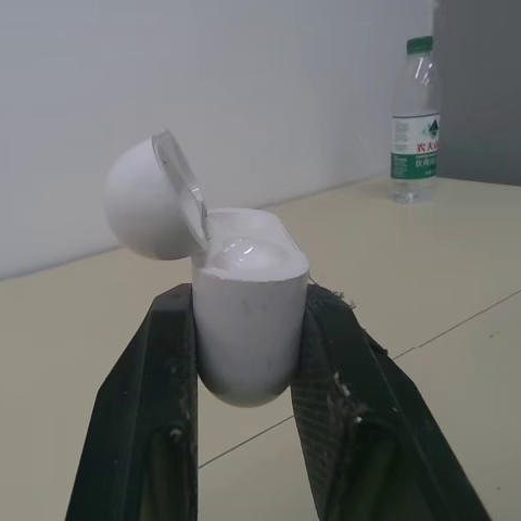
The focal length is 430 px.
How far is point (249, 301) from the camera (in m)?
0.070
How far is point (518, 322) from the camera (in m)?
0.320
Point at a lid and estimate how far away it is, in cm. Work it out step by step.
Location: (153, 200)
Opposite edges: (130, 149), (175, 257)
Span in the image = sqrt((175 - 130)^2 + (257 - 149)^2) = 117 px
Actual span: about 1.9 cm
Depth = focal length * actual span / span in the image = 430 * 1.9 / 117 = 7.0 cm
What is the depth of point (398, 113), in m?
0.590
